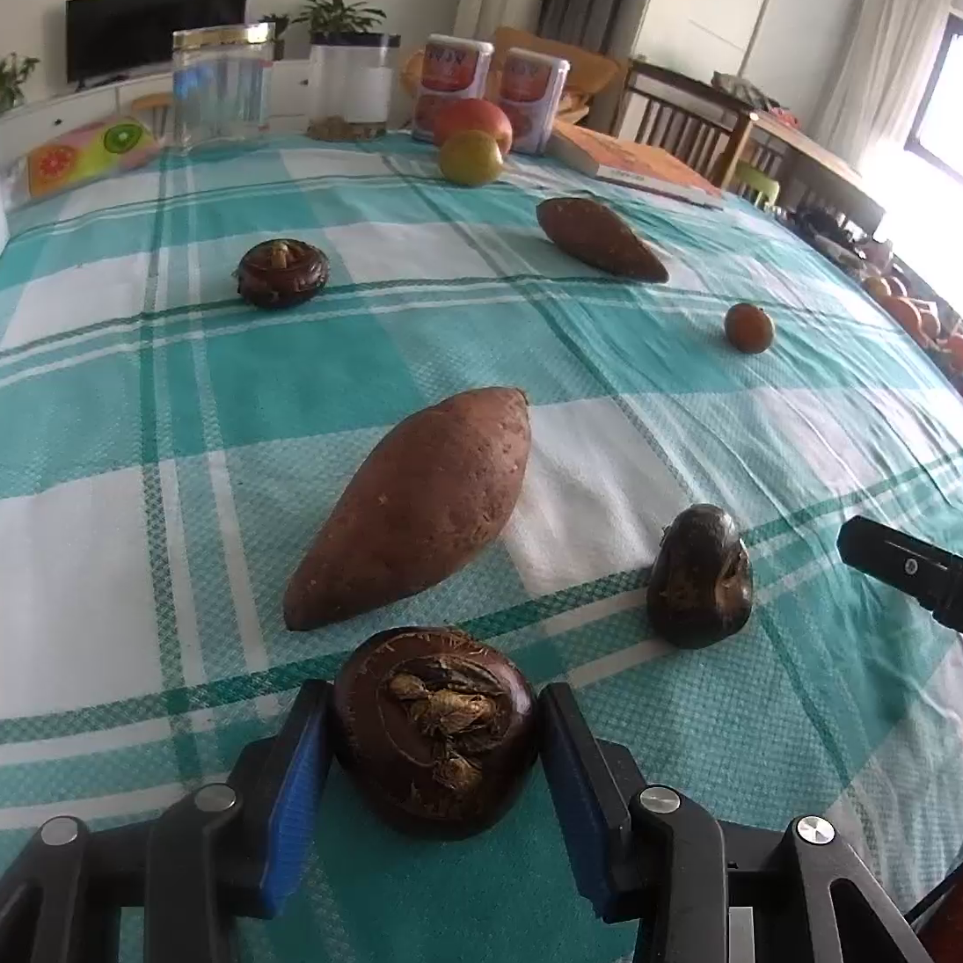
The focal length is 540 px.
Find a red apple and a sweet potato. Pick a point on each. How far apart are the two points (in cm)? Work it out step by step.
Red apple: pixel (476, 113), depth ≈ 34.0 cm
Sweet potato: pixel (437, 486), depth ≈ 12.8 cm
Gap across the image ≈ 35.2 cm
Depth gap = 34.0 - 12.8 = 21.2 cm
Distance = √(gap across the image² + depth gap²) = √(35.2² + 21.2²) = 41.1 cm
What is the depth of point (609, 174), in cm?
42.9
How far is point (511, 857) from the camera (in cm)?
11.1
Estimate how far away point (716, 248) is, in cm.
38.1
